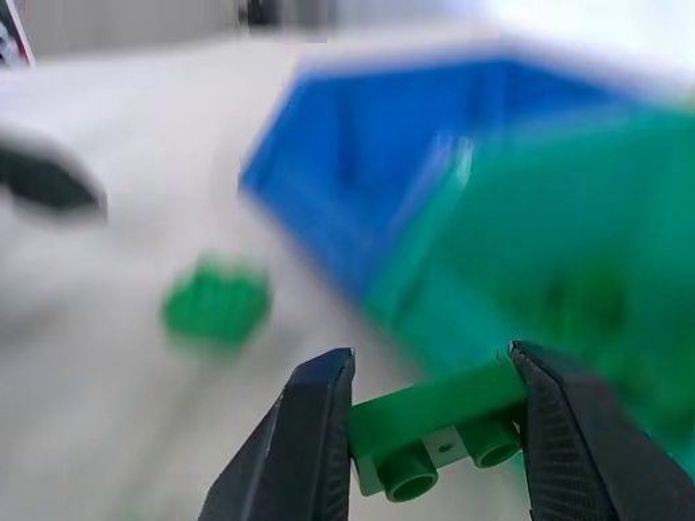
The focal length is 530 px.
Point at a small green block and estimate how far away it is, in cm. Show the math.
Location: (220, 303)
Edge pixels: (171, 292), (267, 312)
Size in the image = √((267 - 171)² + (312 - 292)²) = 98 px
Real size ≈ 3.9 cm
Distance from the camera = focal length × real size / size in the image = 530 × 3.9 / 98 = 21.1 cm
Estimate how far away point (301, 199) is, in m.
0.235
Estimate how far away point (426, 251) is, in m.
0.176
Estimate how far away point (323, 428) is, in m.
0.070
